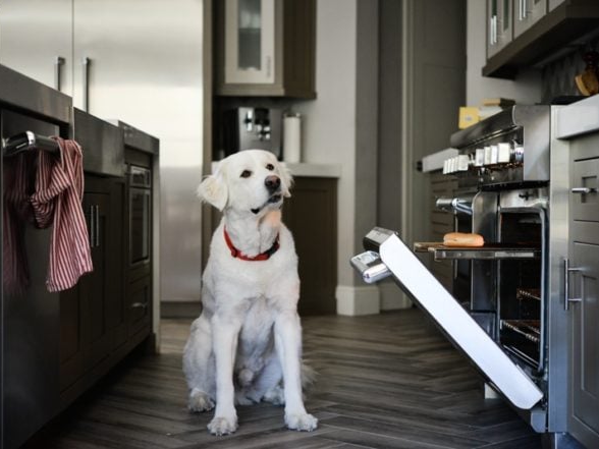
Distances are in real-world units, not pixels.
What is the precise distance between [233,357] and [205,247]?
253 cm

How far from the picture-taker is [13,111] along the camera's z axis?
6.92ft

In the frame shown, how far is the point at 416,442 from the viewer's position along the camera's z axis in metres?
2.59

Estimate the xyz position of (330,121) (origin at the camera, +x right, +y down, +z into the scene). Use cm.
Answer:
(23, -75, 579)

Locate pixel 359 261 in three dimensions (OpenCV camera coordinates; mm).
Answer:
(171, 105, 2268)

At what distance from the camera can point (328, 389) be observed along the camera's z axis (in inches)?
131

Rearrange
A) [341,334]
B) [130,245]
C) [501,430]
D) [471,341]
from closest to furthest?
[471,341] < [501,430] < [130,245] < [341,334]

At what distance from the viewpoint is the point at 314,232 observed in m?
5.64

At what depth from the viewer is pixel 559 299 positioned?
2323 millimetres

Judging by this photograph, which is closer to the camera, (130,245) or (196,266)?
(130,245)

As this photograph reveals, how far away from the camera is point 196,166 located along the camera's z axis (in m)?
5.34

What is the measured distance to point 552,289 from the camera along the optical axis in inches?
91.9

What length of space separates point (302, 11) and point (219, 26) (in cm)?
61

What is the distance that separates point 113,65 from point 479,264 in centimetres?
330

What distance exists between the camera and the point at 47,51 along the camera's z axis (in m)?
5.29

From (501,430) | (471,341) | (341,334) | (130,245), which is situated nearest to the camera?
(471,341)

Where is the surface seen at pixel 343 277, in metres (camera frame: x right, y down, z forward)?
(0.32, 0.38, 5.72)

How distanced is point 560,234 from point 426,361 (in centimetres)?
176

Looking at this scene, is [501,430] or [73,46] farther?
[73,46]

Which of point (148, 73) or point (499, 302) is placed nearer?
point (499, 302)

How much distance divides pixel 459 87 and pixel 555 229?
162 inches

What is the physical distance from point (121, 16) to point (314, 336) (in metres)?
2.51

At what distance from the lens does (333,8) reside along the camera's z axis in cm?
569
